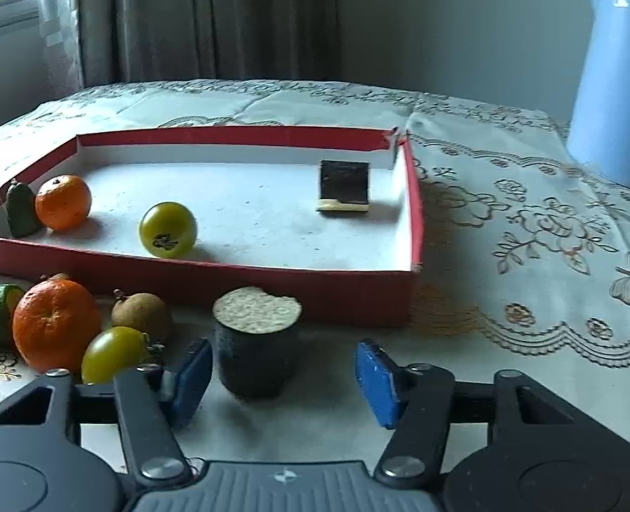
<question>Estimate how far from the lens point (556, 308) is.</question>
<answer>Roughly 20.5 cm</answer>
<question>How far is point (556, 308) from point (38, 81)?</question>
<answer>Roughly 111.6 cm</answer>
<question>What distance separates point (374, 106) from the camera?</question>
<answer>Roughly 51.9 cm</answer>
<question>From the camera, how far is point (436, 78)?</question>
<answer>Roughly 109.6 cm</answer>
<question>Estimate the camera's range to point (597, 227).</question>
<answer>Roughly 27.4 cm</answer>
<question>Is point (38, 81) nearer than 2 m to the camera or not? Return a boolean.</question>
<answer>True</answer>
